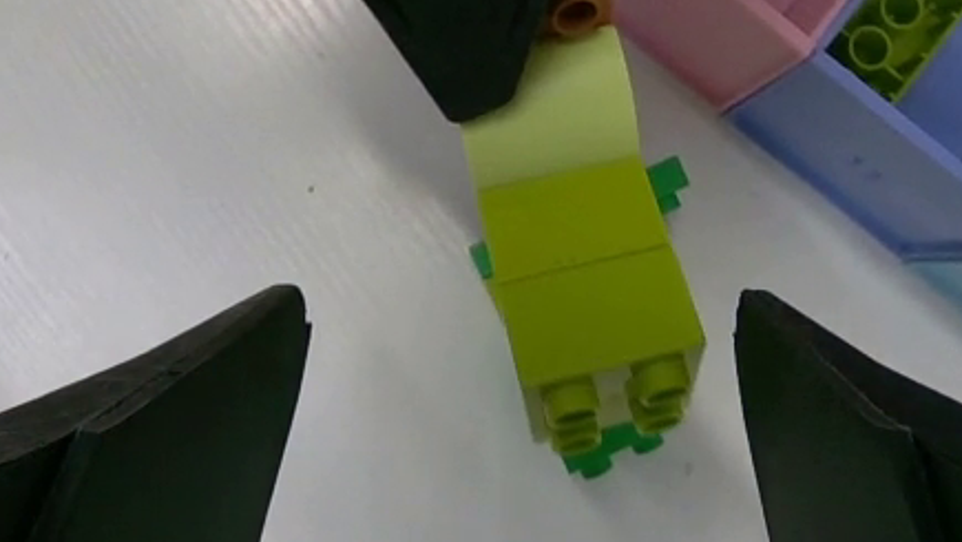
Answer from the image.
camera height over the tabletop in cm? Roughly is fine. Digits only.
27

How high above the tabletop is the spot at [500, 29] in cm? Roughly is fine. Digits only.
13

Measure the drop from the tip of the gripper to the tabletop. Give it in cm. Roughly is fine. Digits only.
12

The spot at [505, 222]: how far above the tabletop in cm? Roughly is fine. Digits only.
11

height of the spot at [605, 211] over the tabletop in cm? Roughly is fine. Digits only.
12

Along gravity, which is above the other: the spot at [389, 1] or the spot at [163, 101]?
spot at [389, 1]

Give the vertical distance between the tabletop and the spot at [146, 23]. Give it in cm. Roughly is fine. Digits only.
0

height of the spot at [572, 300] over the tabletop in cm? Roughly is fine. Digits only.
12

